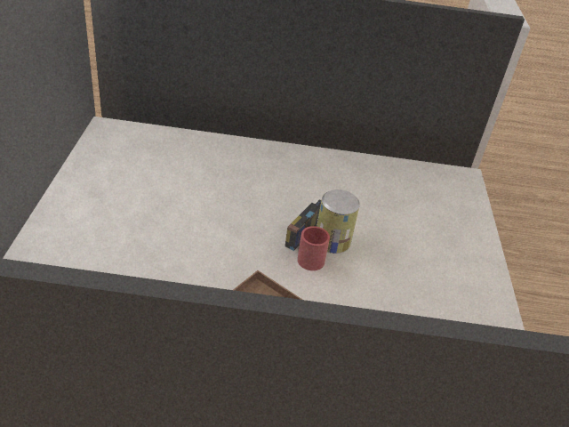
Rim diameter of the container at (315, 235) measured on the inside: 1.8 in
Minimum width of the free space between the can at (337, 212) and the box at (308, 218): 0.4 in
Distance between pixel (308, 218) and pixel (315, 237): 1.8 in
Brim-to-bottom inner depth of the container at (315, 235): 2.5 in
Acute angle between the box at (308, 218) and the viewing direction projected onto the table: 27 deg
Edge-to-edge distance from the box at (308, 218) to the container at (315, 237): 0.5 in
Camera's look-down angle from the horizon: 39 deg
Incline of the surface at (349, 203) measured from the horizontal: 0 deg
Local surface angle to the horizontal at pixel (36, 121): 90 deg
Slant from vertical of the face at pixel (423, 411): 0 deg
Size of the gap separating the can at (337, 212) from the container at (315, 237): 0.4 in
